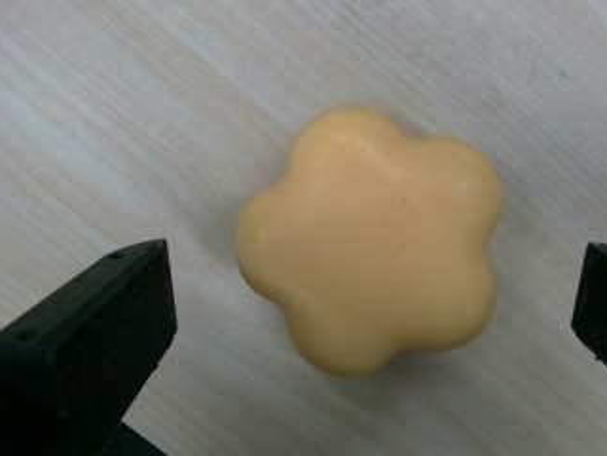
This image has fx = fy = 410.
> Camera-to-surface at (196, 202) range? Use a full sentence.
From the viewpoint of this photo, the surface at (196, 202) is 13.1 centimeters away.
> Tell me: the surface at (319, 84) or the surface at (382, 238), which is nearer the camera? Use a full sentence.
When the surface at (319, 84) and the surface at (382, 238) are compared by distance to the camera, the closer is the surface at (382, 238).
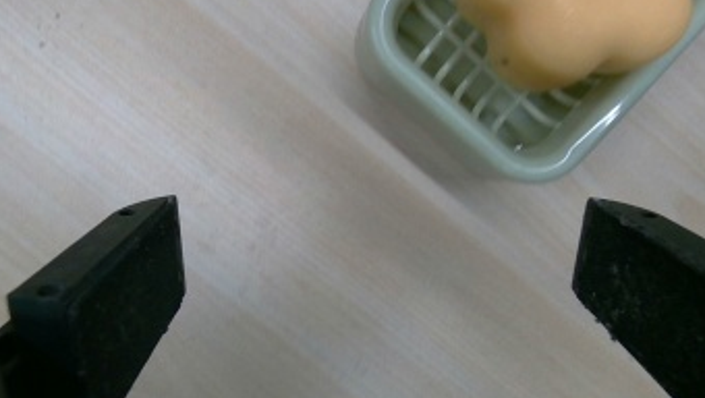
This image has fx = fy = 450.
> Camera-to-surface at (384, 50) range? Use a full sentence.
From the viewpoint of this photo, the surface at (384, 50) is 14.1 centimeters away.
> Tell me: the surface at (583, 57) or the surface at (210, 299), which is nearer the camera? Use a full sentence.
When the surface at (583, 57) and the surface at (210, 299) are compared by distance to the camera, the closer is the surface at (583, 57).
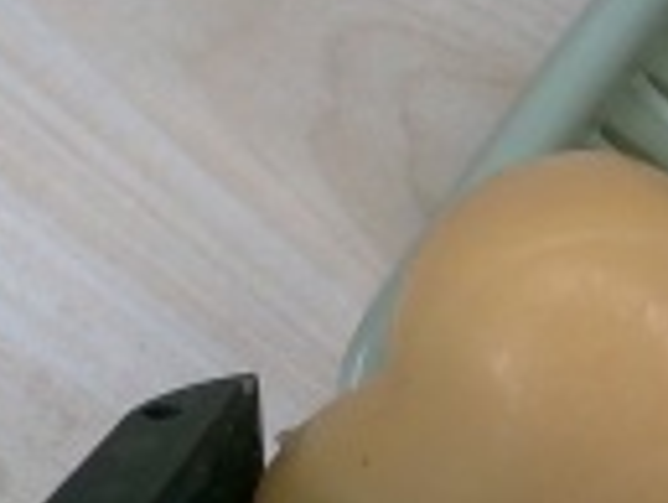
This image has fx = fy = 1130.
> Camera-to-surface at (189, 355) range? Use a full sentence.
From the viewpoint of this photo, the surface at (189, 355) is 18.5 centimeters away.
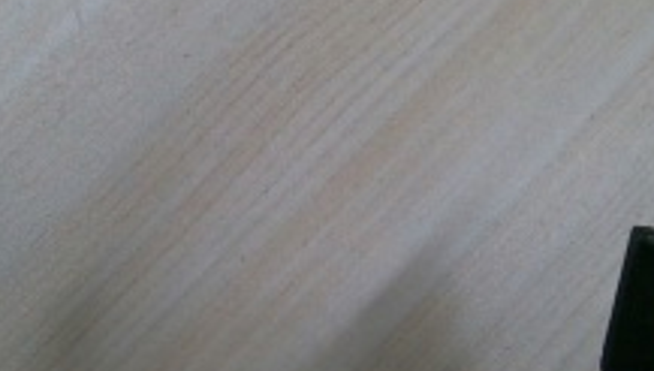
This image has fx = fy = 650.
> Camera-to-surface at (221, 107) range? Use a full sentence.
From the viewpoint of this photo, the surface at (221, 107) is 12.0 centimeters away.
